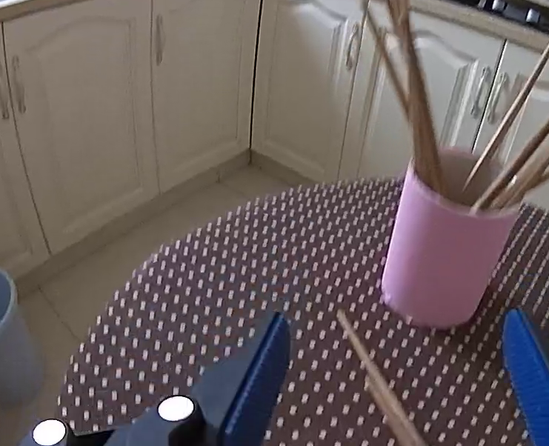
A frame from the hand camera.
<question>Which is farther away in this picture, the spot at <188, 75> or the spot at <487, 27>?</question>
<answer>the spot at <188, 75></answer>
<question>Camera-to-spot at <178, 9> range (metres)?</question>
<answer>approximately 1.175 meters</answer>
<question>What's the distance to the spot at <303, 121> from the camera position (metres)?</question>
<answer>approximately 1.520 meters</answer>
